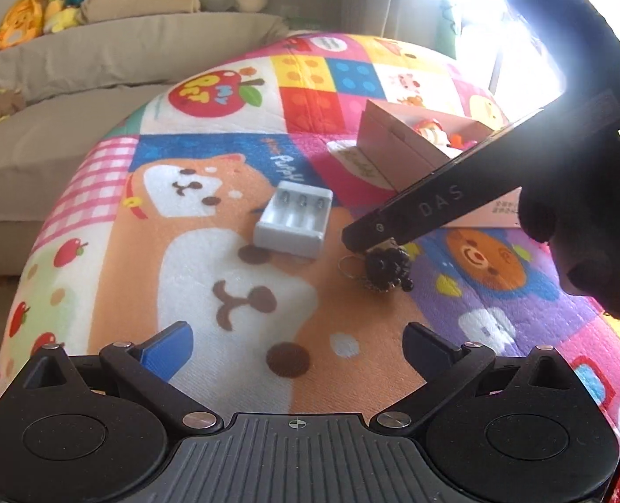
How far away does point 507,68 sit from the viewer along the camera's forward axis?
2.18 meters

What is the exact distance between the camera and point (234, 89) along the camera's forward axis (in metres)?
0.43

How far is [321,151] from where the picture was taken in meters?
0.40

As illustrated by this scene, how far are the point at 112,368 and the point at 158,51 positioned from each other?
1.24 meters

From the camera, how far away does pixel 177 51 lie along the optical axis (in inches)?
37.54

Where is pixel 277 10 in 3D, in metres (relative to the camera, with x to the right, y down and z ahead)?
(-0.126, -1.018, 1.119)

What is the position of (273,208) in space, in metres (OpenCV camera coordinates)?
(-0.028, -0.033, 0.251)

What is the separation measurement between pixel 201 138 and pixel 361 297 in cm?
29.8

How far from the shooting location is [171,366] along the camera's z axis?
0.11 meters

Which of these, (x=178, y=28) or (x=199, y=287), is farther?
(x=178, y=28)

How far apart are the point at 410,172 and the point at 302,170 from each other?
0.12 meters

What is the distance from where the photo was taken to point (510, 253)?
0.909 feet

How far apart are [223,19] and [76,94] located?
608 millimetres

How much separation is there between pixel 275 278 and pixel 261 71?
40.1 cm

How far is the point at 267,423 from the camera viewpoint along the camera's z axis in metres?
0.06

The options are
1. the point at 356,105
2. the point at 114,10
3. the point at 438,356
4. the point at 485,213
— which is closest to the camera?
the point at 438,356

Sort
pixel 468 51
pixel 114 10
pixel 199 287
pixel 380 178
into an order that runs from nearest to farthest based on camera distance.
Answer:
1. pixel 199 287
2. pixel 380 178
3. pixel 114 10
4. pixel 468 51

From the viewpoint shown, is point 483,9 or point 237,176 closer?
point 237,176

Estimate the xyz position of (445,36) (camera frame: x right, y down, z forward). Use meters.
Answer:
(0.684, -1.057, 1.281)

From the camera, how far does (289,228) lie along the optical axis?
22.5 centimetres

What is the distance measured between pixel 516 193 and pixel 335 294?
22.2 cm

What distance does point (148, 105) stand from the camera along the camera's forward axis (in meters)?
0.40

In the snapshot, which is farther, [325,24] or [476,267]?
[325,24]
